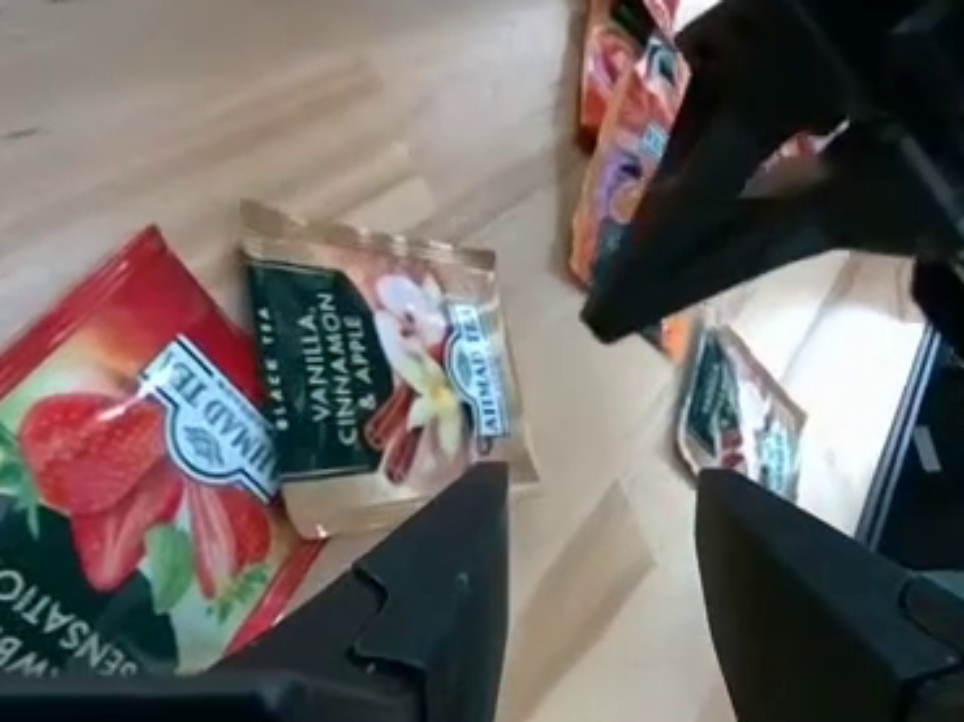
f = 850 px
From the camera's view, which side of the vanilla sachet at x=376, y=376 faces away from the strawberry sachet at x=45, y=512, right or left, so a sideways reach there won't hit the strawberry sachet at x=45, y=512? Right.
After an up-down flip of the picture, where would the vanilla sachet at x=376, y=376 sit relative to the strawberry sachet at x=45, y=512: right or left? Right.
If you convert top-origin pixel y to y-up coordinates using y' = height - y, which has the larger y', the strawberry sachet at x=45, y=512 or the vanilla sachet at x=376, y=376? The vanilla sachet.
